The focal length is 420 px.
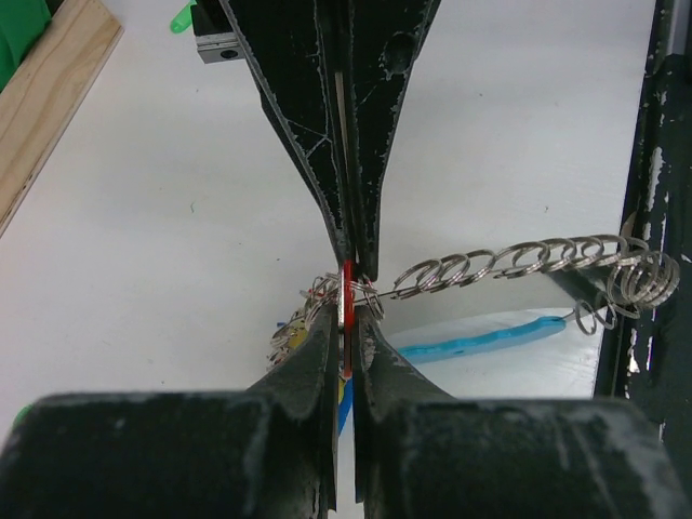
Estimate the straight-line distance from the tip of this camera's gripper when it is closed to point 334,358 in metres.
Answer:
0.052

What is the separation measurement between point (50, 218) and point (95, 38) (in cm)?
19.3

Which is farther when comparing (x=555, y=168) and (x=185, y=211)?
(x=185, y=211)

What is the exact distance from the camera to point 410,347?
264 mm

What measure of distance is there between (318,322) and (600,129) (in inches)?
10.52

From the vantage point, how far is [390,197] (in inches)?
12.03

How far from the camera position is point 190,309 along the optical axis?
12.20 inches

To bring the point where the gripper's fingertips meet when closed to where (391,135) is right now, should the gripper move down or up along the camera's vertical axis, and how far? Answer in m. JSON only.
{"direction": "up", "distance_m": 0.052}

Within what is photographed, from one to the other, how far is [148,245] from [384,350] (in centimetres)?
29.8

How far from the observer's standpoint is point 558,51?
0.318 m

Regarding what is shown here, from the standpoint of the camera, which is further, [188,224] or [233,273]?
[188,224]

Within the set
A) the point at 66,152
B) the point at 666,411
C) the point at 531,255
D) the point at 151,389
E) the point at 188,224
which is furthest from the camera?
the point at 66,152

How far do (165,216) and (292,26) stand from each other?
295 mm

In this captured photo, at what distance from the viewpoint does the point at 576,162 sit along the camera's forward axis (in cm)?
28.3

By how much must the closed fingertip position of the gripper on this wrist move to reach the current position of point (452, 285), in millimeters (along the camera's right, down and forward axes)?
(66, -2, 122)

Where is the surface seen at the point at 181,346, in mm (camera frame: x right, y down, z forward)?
(-123, 63, 301)

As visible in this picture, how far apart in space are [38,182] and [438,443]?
48.4 centimetres

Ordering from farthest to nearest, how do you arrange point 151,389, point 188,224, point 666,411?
point 188,224 → point 151,389 → point 666,411

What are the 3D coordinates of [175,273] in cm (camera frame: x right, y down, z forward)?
(-13.6, 1.1, 32.5)

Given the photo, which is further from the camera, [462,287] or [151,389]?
[151,389]

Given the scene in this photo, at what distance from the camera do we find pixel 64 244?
361 mm

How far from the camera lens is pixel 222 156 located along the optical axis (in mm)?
356

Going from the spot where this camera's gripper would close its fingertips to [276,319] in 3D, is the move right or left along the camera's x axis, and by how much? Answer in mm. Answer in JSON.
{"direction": "left", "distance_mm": 50}

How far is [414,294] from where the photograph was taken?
270 millimetres

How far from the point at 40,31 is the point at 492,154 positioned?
0.415m

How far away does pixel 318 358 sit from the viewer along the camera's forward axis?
9.5 cm

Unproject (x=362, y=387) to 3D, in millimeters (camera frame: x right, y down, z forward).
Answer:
(2, 24, 78)
